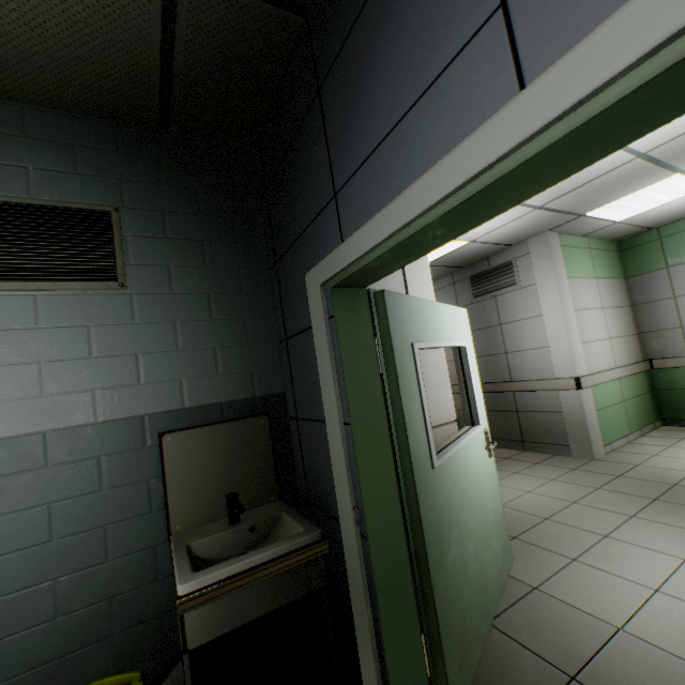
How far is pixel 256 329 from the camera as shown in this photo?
218 cm

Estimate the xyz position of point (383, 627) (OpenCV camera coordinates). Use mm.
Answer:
(174, 1202, 1443)

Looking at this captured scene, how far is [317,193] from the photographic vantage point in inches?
63.1

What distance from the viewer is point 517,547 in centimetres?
291

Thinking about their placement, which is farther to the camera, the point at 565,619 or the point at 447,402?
the point at 447,402

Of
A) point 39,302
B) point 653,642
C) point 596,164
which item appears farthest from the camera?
point 596,164

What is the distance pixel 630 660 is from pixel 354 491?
173 cm

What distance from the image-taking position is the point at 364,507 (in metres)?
1.49

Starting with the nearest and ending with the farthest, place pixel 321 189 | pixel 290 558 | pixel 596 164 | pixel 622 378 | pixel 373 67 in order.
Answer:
1. pixel 373 67
2. pixel 290 558
3. pixel 321 189
4. pixel 596 164
5. pixel 622 378

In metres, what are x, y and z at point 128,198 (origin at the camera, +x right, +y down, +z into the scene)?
(-1.21, -0.82, 1.95)

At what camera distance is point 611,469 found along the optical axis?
4289 millimetres

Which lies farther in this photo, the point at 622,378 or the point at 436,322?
the point at 622,378

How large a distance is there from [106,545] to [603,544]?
3.50 metres

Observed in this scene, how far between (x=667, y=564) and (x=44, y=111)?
4819 millimetres

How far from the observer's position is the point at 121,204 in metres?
1.92

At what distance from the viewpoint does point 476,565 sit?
6.77ft

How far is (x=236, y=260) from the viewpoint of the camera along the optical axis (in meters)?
2.19

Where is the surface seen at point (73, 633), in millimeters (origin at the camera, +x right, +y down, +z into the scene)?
(-1226, 1323, 1560)

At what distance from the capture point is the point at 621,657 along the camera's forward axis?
1.78m

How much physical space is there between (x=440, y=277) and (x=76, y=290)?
6179 millimetres

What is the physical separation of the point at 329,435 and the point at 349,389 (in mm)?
284

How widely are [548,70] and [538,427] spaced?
5.71 meters

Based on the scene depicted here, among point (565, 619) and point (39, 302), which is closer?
point (39, 302)
